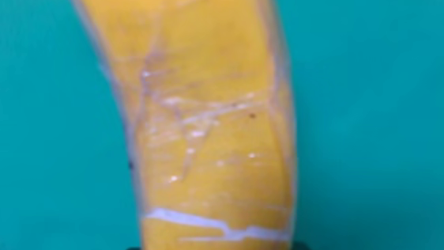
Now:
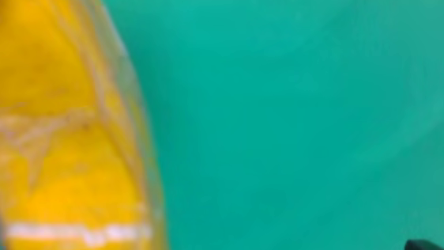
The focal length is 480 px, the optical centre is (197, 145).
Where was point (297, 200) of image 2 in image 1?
[380, 72]
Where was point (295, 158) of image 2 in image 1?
[370, 13]
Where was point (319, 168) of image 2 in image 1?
[410, 21]
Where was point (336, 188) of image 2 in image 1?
[439, 45]
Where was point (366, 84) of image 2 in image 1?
out of view
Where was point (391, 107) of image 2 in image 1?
out of view
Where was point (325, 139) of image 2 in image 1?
out of view
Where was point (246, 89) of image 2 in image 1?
out of view
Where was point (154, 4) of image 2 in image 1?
out of view
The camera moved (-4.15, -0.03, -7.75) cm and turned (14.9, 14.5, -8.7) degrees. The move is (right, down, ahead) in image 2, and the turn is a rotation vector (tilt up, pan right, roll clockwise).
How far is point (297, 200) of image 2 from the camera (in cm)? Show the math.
In image 1: (380, 72)
Lens distortion: small
Without the rotation = (380, 72) rotated by (-14.9, -14.5, 8.7) degrees = (250, 216)
Disparity in x = 250 - 297 = -47 px
Pixels from centre = 250 - 197 = 53 px
Depth = (focal length · move right - pixels from centre · move ahead) / disparity = (480 · (-4.15) - 53 · (-7.75)) / (-47) = (-1992 - (-410.75)) / (-47) = -1581.25 / (-47) = 33.6 cm
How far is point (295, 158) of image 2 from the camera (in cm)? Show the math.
In image 1: (370, 13)
Lens distortion: small
Without the rotation = (370, 13) rotated by (-14.9, -14.5, 8.7) degrees = (246, 161)
Disparity in x = 246 - 295 = -49 px
Pixels from centre = 246 - 197 = 49 px
Depth = (focal length · move right - pixels from centre · move ahead) / disparity = (480 · (-4.15) - 49 · (-7.75)) / (-49) = (-1992 - (-379.75)) / (-49) = -1612.25 / (-49) = 32.9 cm
